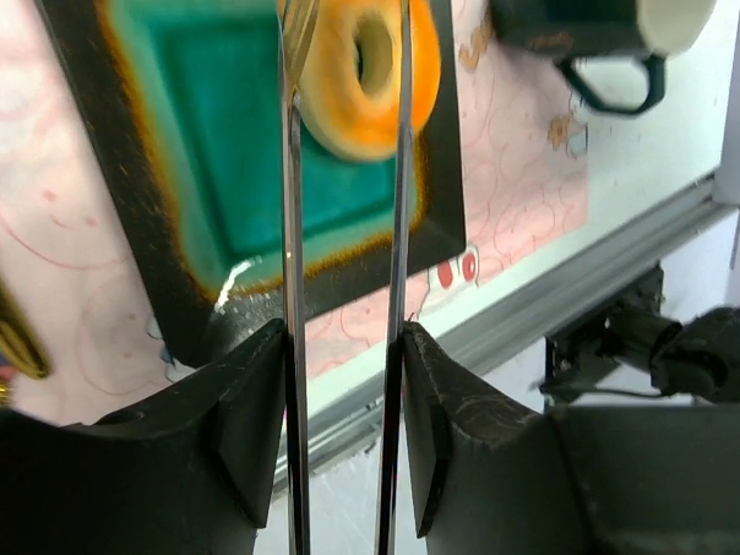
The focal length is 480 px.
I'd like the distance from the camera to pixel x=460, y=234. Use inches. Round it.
13 inches.
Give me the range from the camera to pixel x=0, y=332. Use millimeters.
220 millimeters.
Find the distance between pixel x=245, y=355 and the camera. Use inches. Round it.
4 inches.
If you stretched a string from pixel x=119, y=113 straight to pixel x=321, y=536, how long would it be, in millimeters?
330 millimeters.
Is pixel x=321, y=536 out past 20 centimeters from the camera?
Yes.
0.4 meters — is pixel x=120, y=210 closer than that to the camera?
Yes.
